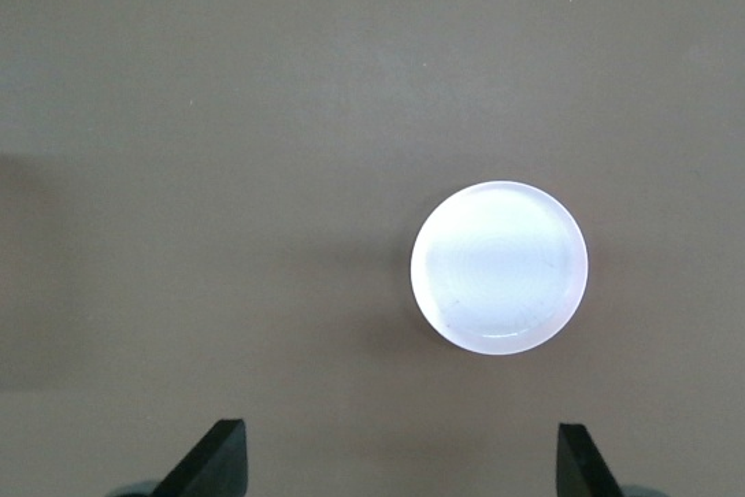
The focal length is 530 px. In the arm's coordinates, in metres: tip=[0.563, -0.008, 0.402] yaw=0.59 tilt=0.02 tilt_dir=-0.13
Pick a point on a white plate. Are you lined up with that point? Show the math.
White plate: pixel (500, 269)
Spot straight below the gripper: (423, 253)
Gap right in the image ~ 0.082 m
Gap up in the image ~ -0.018 m
Image right, in the arm's axes = (cos(yaw), sin(yaw)) = (cos(0.59), sin(0.59)) = (0.831, 0.556)
Image up, in the arm's axes = (-sin(yaw), cos(yaw)) = (-0.556, 0.831)
Move = gap right * image right + gap up * image up = 0.082 * (0.831, 0.556) + (-0.018) * (-0.556, 0.831) = (0.078, 0.031) m
Target = tip + move = (0.563, -0.008) + (0.078, 0.031) = (0.641, 0.023) m
Distance to move = sqrt(0.078**2 + 0.031**2) = 0.084 m
Lined up (within 0.02 m)? 0.084 >= 0.02, so no
